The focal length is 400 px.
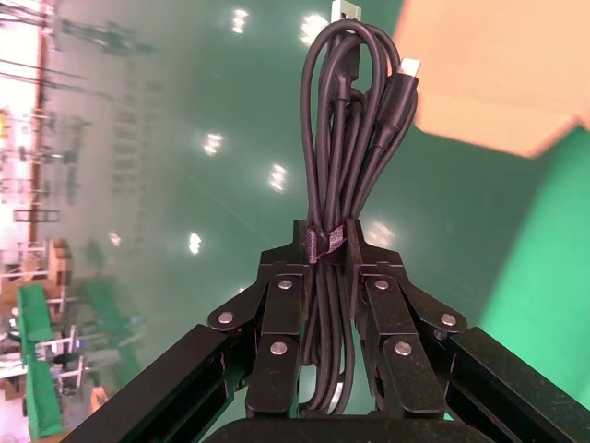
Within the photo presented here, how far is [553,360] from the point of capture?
0.434 meters

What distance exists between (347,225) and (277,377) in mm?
82

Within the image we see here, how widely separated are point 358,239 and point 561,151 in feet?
1.277

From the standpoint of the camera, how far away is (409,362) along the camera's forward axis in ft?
0.288

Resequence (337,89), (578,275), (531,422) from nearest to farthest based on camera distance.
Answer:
(531,422) → (337,89) → (578,275)

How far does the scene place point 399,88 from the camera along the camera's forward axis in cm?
14.8

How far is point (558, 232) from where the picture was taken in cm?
42.6

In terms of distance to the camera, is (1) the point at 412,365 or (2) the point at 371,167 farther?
(2) the point at 371,167

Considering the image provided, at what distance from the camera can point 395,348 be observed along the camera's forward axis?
0.092m

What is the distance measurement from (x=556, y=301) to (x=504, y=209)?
0.379ft

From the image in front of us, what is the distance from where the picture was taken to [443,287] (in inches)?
21.11

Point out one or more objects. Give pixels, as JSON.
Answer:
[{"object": "data cable", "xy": [348, 120]}]

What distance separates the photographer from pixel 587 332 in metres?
0.410

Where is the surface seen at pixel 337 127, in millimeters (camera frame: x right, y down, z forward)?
(16, -35, 152)

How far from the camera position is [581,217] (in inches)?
16.15

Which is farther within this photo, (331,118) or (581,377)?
(581,377)

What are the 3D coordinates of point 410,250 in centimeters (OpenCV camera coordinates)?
(16.8, 4.2, 57.6)
